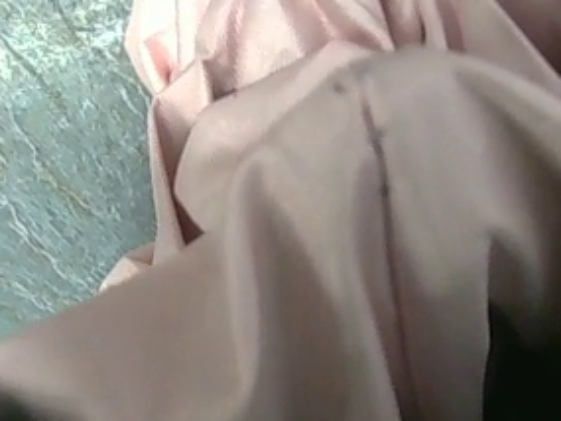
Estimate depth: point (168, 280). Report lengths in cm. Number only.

7.5

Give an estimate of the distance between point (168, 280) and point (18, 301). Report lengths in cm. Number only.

8.8

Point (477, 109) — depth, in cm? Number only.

7.2

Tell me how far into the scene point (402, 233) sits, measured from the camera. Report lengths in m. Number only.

0.069

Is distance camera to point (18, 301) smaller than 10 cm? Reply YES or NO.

NO.

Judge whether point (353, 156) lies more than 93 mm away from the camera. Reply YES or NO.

NO.

